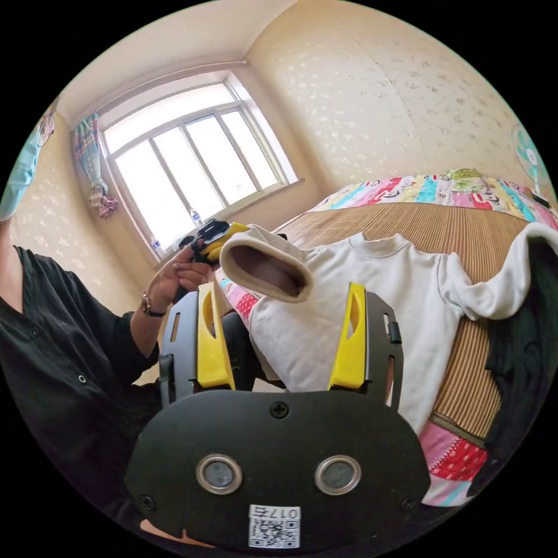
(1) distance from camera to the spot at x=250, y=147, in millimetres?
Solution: 1955 mm
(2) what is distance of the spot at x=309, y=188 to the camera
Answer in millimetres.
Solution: 2201 mm
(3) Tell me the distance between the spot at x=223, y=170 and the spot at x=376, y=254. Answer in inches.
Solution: 90 in
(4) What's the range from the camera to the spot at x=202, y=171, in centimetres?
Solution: 173 cm
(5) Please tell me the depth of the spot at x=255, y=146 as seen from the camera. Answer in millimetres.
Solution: 1980 mm
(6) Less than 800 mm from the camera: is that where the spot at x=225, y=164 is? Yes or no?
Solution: No
